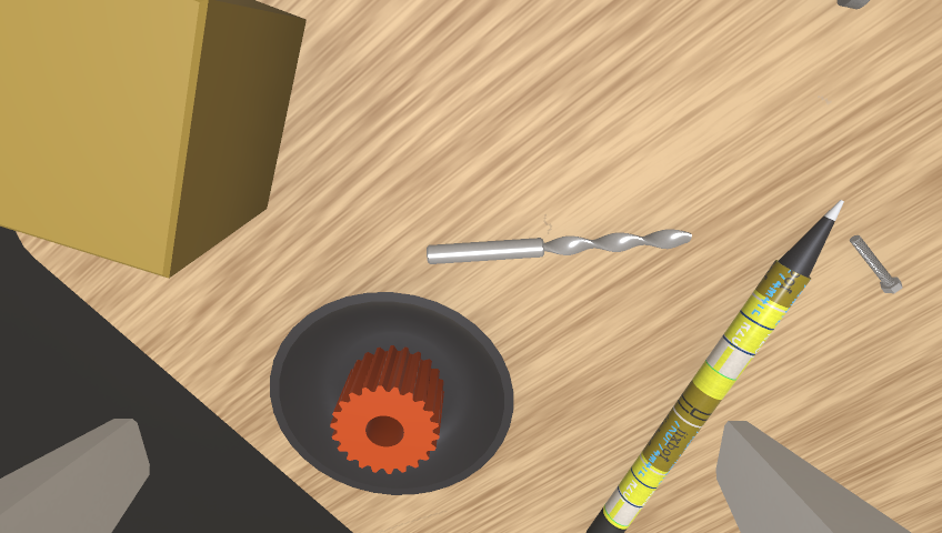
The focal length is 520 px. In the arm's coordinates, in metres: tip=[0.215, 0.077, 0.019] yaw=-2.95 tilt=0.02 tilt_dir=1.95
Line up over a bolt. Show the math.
Bolt: pixel (877, 267)
Going straight down, the gripper lands at: (451, 272)
Offset right in the image ≈ 0.128 m
Offset up in the image ≈ 0.003 m
Image right, in the arm's axes = (cos(yaw), sin(yaw)) = (cos(-2.95), sin(-2.95)) = (-0.982, -0.190)
Image up, in the arm's axes = (-sin(yaw), cos(yaw)) = (0.190, -0.982)
Move = offset right × image right + offset up × image up = 0.128 × (-0.982, -0.190) + 0.003 × (0.190, -0.982) = (-0.125, -0.027) m
Goal = tip + move = (0.215, 0.077) + (-0.125, -0.027) = (0.090, 0.050) m
Length of the move = √((-0.125)² + (-0.027)²) = 0.128 m
Lined up to begin with (within 0.02 m)? 0.128 ≥ 0.02, so no
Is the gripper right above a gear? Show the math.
Gear: pixel (393, 395)
Going straight down, the gripper lands at: (451, 272)
Offset right in the image ≈ -0.017 m
Offset up in the image ≈ -0.027 m
Image right, in the arm's axes = (cos(yaw), sin(yaw)) = (cos(-2.95), sin(-2.95)) = (-0.982, -0.190)
Image up, in the arm's axes = (-sin(yaw), cos(yaw)) = (0.190, -0.982)
Move = offset right × image right + offset up × image up = -0.017 × (-0.982, -0.190) + (-0.027) × (0.190, -0.982) = (0.012, 0.030) m
Goal = tip + move = (0.215, 0.077) + (0.012, 0.030) = (0.227, 0.107) m
Length of the move = √(0.012² + 0.030²) = 0.032 m
Lined up (within 0.02 m)? 0.032 ≥ 0.02, so no
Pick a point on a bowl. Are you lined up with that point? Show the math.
Bowl: pixel (399, 324)
Going straight down, the gripper lands at: (451, 272)
Offset right in the image ≈ -0.017 m
Offset up in the image ≈ -0.016 m
Image right, in the arm's axes = (cos(yaw), sin(yaw)) = (cos(-2.95), sin(-2.95)) = (-0.982, -0.190)
Image up, in the arm's axes = (-sin(yaw), cos(yaw)) = (0.190, -0.982)
Move = offset right × image right + offset up × image up = -0.017 × (-0.982, -0.190) + (-0.016) × (0.190, -0.982) = (0.014, 0.019) m
Goal = tip + move = (0.215, 0.077) + (0.014, 0.019) = (0.229, 0.096) m
Length of the move = √(0.014² + 0.019²) = 0.024 m
Lined up (within 0.02 m)? 0.024 ≥ 0.02, so no
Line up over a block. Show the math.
Block: pixel (141, 122)
Going straight down, the gripper lands at: (451, 272)
Offset right in the image ≈ -0.052 m
Offset up in the image ≈ 0.053 m
Image right, in the arm's axes = (cos(yaw), sin(yaw)) = (cos(-2.95), sin(-2.95)) = (-0.982, -0.190)
Image up, in the arm's axes = (-sin(yaw), cos(yaw)) = (0.190, -0.982)
Move = offset right × image right + offset up × image up = -0.052 × (-0.982, -0.190) + 0.053 × (0.190, -0.982) = (0.061, -0.042) m
Goal = tip + move = (0.215, 0.077) + (0.061, -0.042) = (0.276, 0.035) m
Length of the move = √(0.061² + (-0.042)²) = 0.074 m
Lined up to begin with (within 0.02 m)? 0.074 ≥ 0.02, so no
